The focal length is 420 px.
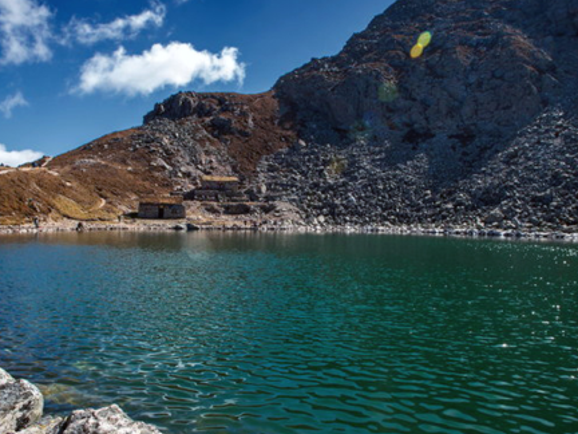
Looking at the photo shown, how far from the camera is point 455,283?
117 ft

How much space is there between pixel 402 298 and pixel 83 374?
21405mm

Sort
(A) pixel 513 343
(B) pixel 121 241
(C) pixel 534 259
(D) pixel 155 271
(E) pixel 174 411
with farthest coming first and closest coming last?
1. (B) pixel 121 241
2. (C) pixel 534 259
3. (D) pixel 155 271
4. (A) pixel 513 343
5. (E) pixel 174 411

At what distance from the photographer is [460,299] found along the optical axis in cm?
2955

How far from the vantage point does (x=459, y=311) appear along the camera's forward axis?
85.8ft

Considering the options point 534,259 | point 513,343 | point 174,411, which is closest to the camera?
point 174,411

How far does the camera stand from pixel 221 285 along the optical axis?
3314 cm

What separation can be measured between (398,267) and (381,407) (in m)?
32.5

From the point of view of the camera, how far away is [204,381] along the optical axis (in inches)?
591

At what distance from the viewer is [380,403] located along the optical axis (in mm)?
13637

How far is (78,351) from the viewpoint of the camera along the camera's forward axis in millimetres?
17528

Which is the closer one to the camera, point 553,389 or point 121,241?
point 553,389

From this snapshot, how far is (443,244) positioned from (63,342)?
6386 cm

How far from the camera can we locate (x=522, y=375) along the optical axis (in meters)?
16.2

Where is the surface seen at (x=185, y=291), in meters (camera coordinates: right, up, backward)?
(-7.82, -5.63, -30.90)

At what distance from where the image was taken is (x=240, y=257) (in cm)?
5154

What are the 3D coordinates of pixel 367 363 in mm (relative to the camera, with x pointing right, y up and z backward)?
(3142, -5985, -17177)

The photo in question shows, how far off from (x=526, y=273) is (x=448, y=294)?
13915 millimetres

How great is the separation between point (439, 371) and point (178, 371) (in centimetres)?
1005

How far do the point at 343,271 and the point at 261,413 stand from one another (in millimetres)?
29561

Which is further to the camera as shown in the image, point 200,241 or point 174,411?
point 200,241

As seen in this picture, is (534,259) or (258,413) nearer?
(258,413)

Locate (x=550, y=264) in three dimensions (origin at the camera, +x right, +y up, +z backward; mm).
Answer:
(27745, -5194, -47011)
